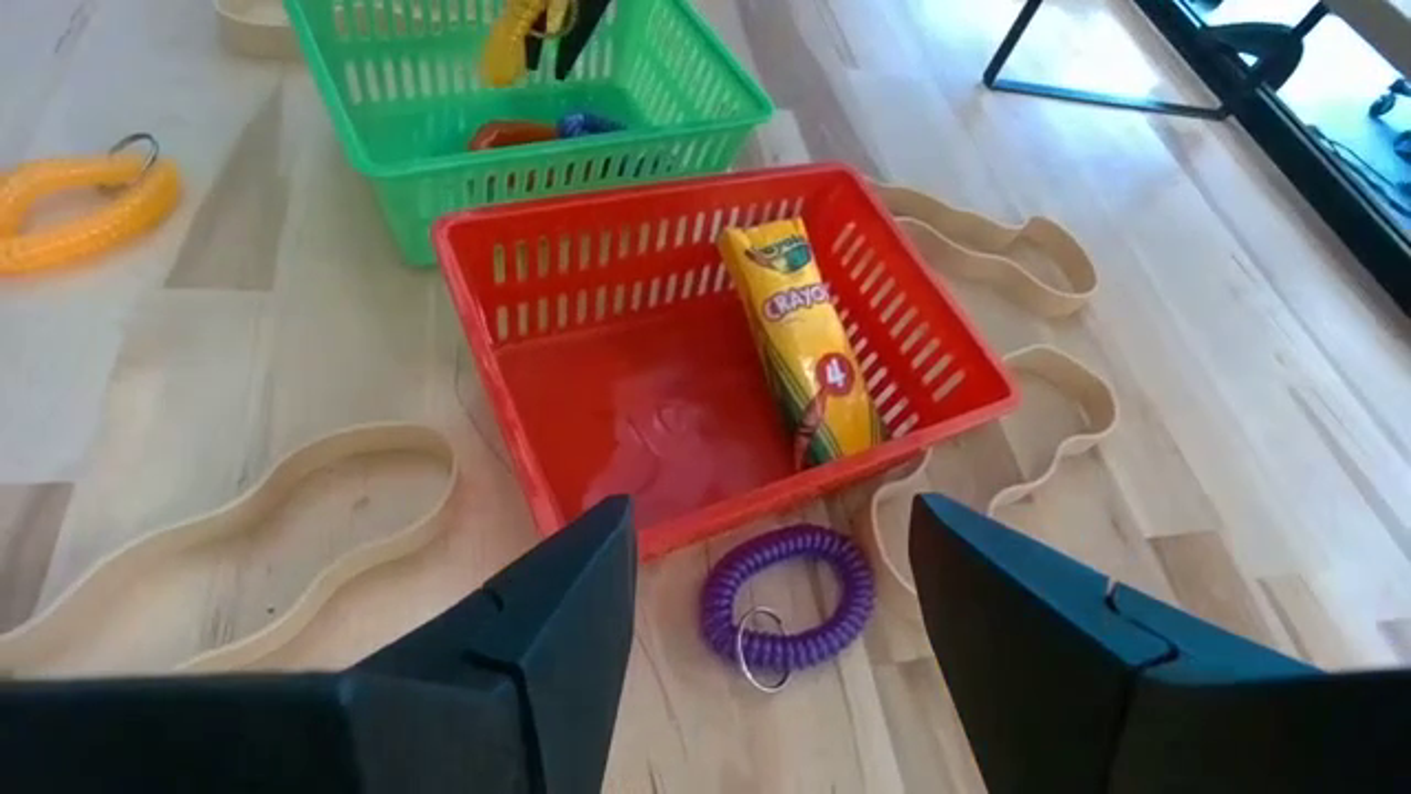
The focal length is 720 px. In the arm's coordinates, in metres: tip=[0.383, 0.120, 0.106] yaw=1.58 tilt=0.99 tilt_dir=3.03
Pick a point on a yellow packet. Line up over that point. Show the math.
Yellow packet: at (801, 338)
Where the gripper would land: (682, 695)
Offset right in the picture ≈ 0.032 m
Offset up in the picture ≈ 0.108 m
Picture right, in the arm's axes = (cos(yaw), sin(yaw)) = (cos(1.58), sin(1.58)) = (-0.009, 1.000)
Picture up, in the arm's axes = (-sin(yaw), cos(yaw)) = (-1.000, -0.009)
Move = offset right × picture right + offset up × picture up = 0.032 × (-0.009, 1.000) + 0.108 × (-1.000, -0.009) = (-0.108, 0.031) m
Goal = tip + move = (0.383, 0.120) + (-0.108, 0.031) = (0.275, 0.151) m
Distance to move = √((-0.108)² + 0.031²) = 0.112 m
Lined up before moving (within 0.02 m)? 0.112 ≥ 0.02, so no
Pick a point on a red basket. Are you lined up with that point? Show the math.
Red basket: at (596, 296)
Where the gripper would land: (682, 695)
Offset right in the picture ≈ -0.038 m
Offset up in the picture ≈ 0.126 m
Picture right, in the arm's axes = (cos(yaw), sin(yaw)) = (cos(1.58), sin(1.58)) = (-0.009, 1.000)
Picture up, in the arm's axes = (-sin(yaw), cos(yaw)) = (-1.000, -0.009)
Move = offset right × picture right + offset up × picture up = -0.038 × (-0.009, 1.000) + 0.126 × (-1.000, -0.009) = (-0.126, -0.039) m
Goal = tip + move = (0.383, 0.120) + (-0.126, -0.039) = (0.257, 0.081) m
Distance to move = √((-0.126)² + (-0.039)²) = 0.132 m
Lined up (within 0.02 m)? 0.132 ≥ 0.02, so no
